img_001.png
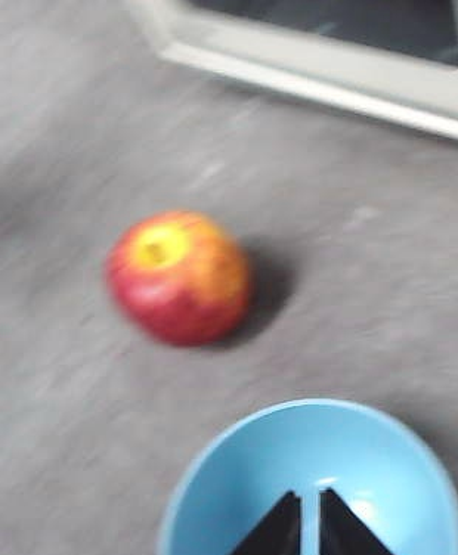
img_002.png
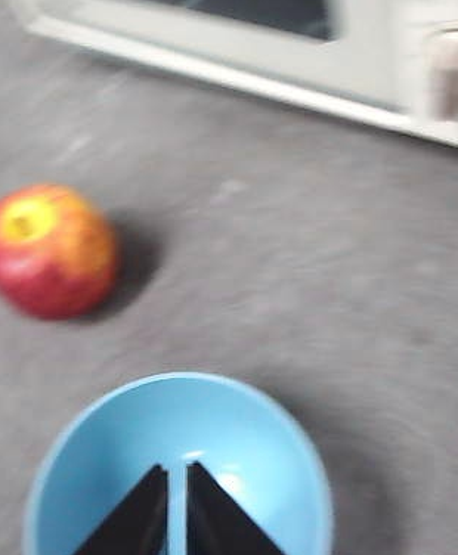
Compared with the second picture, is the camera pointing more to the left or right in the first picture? left
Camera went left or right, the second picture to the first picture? left
